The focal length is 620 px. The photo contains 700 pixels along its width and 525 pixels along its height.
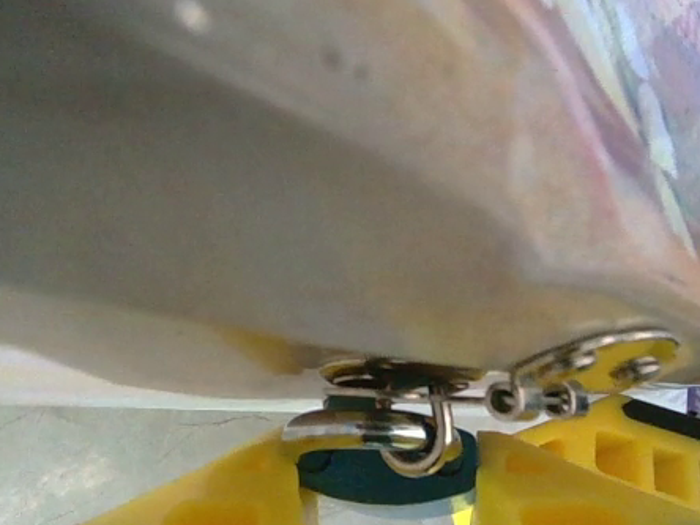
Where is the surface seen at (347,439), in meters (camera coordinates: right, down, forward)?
(0.000, 0.022, 0.080)

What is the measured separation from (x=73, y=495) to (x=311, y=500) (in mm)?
103

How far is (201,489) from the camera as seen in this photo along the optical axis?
0.076 meters

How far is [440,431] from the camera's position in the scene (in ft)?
0.263

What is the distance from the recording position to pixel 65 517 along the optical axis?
0.162 metres

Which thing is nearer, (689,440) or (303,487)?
(303,487)

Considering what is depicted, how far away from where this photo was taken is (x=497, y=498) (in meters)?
0.072

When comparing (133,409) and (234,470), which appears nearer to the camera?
(234,470)

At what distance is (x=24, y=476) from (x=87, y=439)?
0.016 metres

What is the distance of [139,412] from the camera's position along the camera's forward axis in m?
0.173

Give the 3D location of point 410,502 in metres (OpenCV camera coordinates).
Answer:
(0.008, 0.032, 0.084)

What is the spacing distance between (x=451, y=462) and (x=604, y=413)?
66 mm

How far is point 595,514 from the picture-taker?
2.76 inches

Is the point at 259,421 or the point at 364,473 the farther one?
the point at 259,421

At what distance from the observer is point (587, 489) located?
0.236 ft

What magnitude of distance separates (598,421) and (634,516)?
0.070 m

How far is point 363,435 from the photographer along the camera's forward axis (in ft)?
0.259

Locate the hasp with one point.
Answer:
(599,363)
